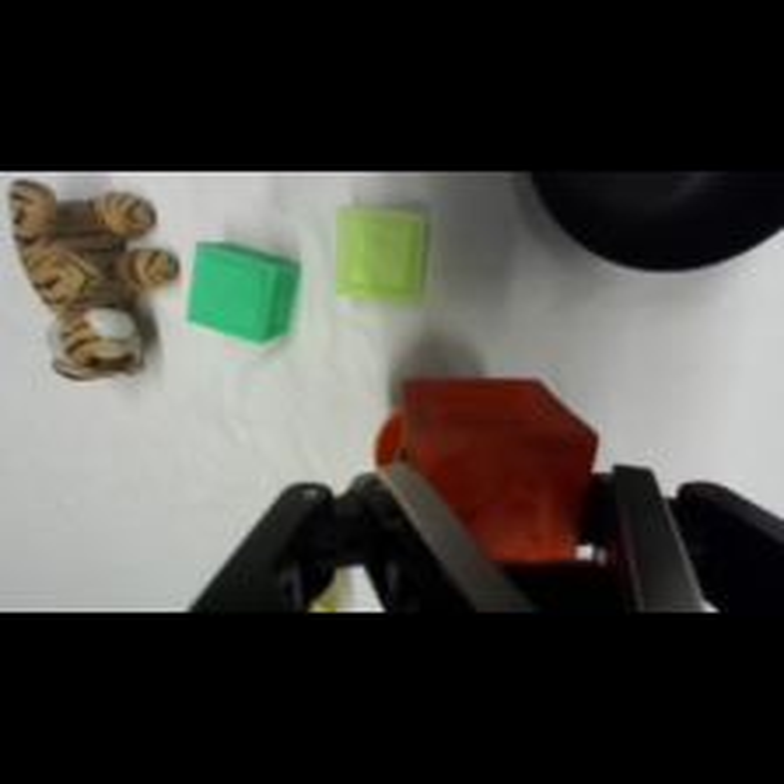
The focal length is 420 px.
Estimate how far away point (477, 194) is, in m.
0.298
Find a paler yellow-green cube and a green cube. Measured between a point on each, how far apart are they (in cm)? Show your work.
Paler yellow-green cube: at (383, 253), depth: about 27.0 cm
Green cube: at (243, 292), depth: about 28.2 cm
Difference across the image: about 9.6 cm
Depth difference = 28.2 - 27.0 = 1.2 cm
Total distance = sqrt(difference across the image^2 + depth difference^2) = sqrt(9.6^2 + 1.2^2) = 9.7 cm
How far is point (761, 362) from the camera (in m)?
0.311
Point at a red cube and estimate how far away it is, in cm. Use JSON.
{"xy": [498, 460], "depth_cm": 11.9}
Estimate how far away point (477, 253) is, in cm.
30.9
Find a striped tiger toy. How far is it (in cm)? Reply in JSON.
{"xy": [89, 271], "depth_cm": 26.7}
